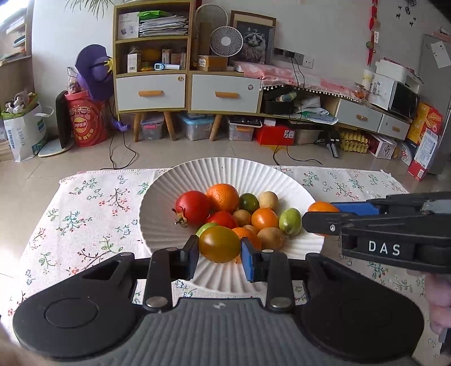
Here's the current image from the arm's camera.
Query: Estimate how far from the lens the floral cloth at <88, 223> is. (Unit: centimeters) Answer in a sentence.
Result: Seen from the camera, the floral cloth at <88, 223> lies at a depth of 23.5 cm.
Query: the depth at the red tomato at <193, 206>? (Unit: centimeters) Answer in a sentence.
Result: Relative to the camera, the red tomato at <193, 206> sits at a depth of 21.5 cm.
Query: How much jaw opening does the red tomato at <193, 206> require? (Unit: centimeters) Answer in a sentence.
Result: Width-wise, the red tomato at <193, 206> comes in at 3.8 cm.
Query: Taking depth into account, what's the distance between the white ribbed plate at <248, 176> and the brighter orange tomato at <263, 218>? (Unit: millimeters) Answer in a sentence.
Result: The straight-line distance between the white ribbed plate at <248, 176> and the brighter orange tomato at <263, 218> is 87 mm.
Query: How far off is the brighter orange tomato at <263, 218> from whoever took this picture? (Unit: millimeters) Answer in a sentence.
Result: The distance between the lens and the brighter orange tomato at <263, 218> is 221 mm.
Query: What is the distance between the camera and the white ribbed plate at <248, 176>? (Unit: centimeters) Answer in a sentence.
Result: The white ribbed plate at <248, 176> has a depth from the camera of 29.2 cm.
